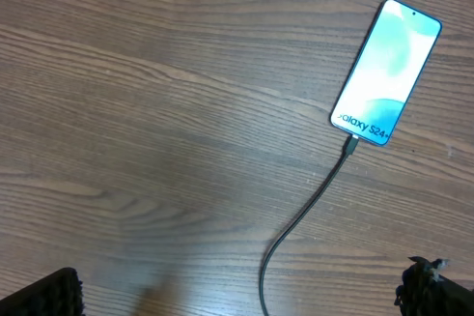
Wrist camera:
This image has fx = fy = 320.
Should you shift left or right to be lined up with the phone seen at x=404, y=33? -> Right.
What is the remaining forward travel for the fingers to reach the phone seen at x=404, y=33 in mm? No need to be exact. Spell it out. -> Three hundred twenty-four millimetres.
